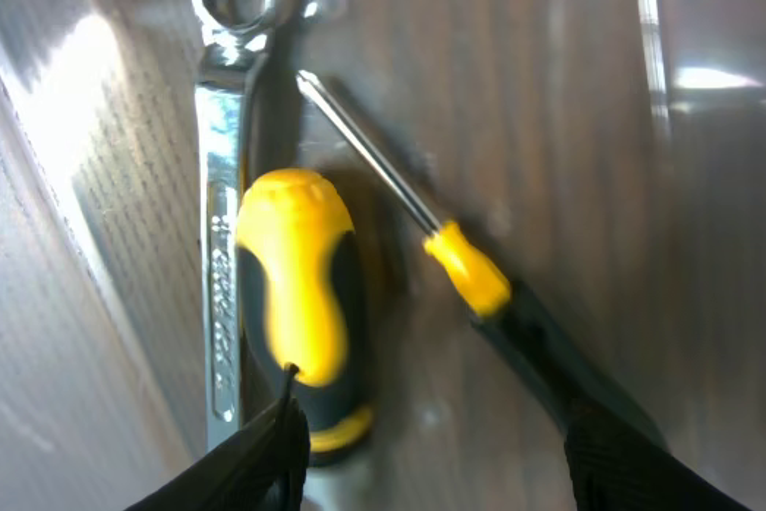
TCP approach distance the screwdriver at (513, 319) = 1.8 inches
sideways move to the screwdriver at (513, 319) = right by 0.9 inches
